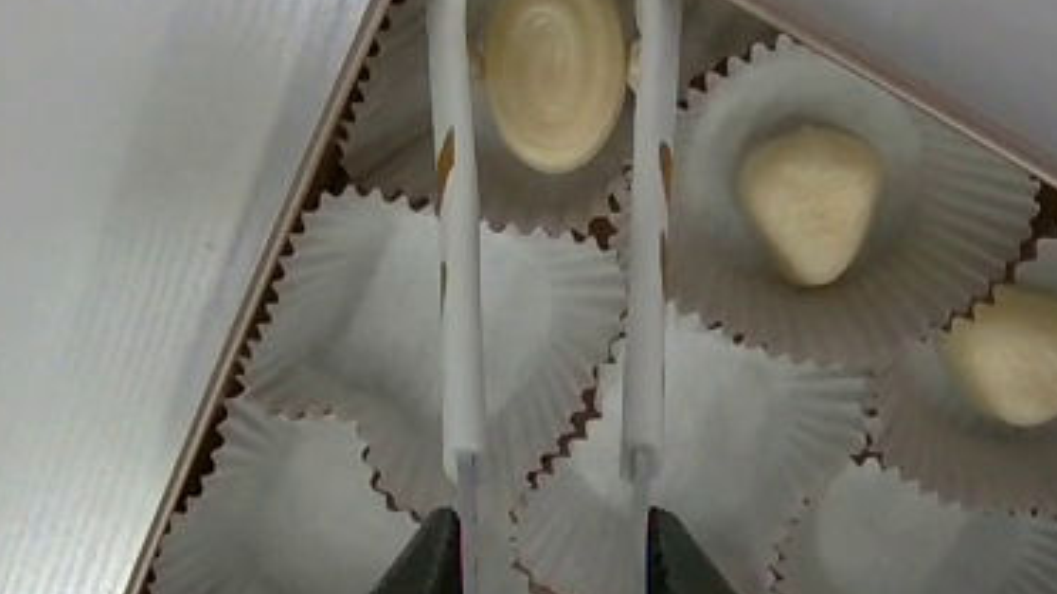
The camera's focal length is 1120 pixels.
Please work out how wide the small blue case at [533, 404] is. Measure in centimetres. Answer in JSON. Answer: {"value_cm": null}
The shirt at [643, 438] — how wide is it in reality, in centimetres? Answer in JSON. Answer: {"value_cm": null}
